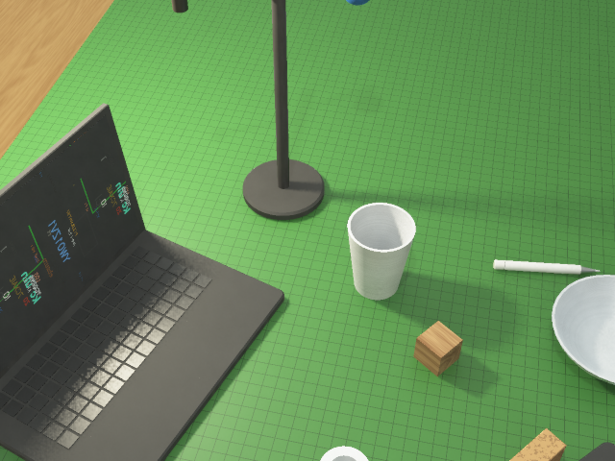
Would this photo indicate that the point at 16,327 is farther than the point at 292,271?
No

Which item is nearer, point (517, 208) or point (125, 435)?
point (125, 435)

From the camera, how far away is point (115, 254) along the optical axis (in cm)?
104.4

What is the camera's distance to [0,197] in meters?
0.846

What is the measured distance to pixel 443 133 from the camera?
123.2cm

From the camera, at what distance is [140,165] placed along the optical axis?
3.885 ft

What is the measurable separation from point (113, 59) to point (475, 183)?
0.619m

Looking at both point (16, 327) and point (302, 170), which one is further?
point (302, 170)

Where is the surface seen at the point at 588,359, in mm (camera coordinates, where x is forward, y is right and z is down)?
(953, 319, 147)

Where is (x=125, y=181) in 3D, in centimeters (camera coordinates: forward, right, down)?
(101.6, -22.0, -6.0)

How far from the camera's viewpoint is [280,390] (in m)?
0.930

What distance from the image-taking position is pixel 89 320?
980mm

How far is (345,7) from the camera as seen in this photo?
4.816 ft

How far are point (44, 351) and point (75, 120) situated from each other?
431 millimetres

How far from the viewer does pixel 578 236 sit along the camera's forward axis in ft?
3.578

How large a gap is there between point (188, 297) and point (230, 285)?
2.03 inches

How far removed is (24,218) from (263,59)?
591mm
